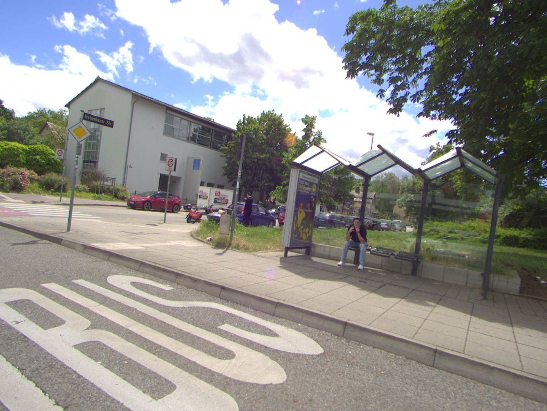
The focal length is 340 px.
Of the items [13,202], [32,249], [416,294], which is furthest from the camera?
[13,202]

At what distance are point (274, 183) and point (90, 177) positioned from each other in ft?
85.6

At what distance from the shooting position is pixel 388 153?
772cm

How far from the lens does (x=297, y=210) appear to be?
912 cm

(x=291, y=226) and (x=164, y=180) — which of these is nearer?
(x=291, y=226)

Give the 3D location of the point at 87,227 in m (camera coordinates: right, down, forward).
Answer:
(-5.97, 0.70, 10.72)

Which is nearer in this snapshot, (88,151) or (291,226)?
(291,226)

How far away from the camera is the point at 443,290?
23.4ft

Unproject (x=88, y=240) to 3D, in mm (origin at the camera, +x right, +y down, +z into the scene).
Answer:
(-4552, 830, 8169)

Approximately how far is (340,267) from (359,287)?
6.83 ft

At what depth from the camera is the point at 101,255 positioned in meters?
6.94

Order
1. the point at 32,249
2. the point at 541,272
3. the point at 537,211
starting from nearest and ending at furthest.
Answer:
the point at 32,249 → the point at 541,272 → the point at 537,211

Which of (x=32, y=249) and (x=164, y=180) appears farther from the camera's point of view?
(x=164, y=180)

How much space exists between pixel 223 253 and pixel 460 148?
5653 millimetres

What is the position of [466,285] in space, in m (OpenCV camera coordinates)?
(4.53, 1.80, 7.96)

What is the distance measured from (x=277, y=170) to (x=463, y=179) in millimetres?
32866

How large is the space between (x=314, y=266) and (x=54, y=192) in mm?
24026

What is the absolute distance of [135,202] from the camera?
968 inches

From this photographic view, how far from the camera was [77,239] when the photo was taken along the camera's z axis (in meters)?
8.07

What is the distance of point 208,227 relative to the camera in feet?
40.8

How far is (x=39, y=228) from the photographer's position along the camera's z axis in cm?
939

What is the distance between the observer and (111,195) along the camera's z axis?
2964 centimetres

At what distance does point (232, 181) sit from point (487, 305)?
133 ft
